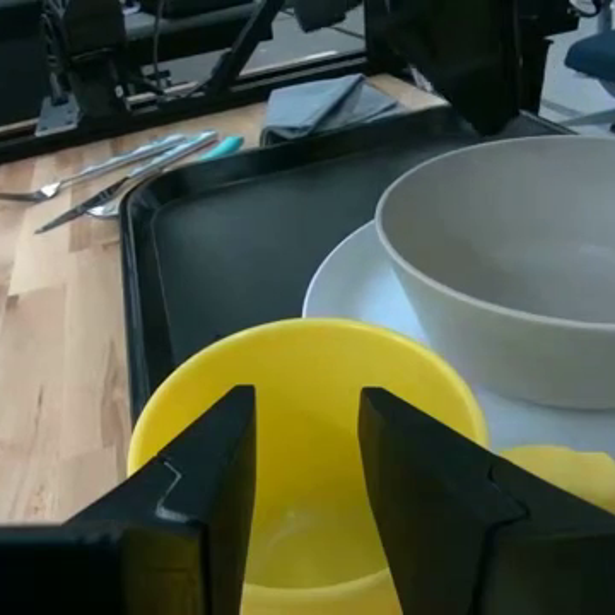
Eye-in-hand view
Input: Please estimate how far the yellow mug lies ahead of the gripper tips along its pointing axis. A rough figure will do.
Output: 7 cm
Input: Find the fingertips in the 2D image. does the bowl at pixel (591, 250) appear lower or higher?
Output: higher
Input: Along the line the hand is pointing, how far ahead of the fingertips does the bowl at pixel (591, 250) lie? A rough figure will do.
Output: 20 cm
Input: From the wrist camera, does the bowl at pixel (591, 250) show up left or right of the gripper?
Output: right
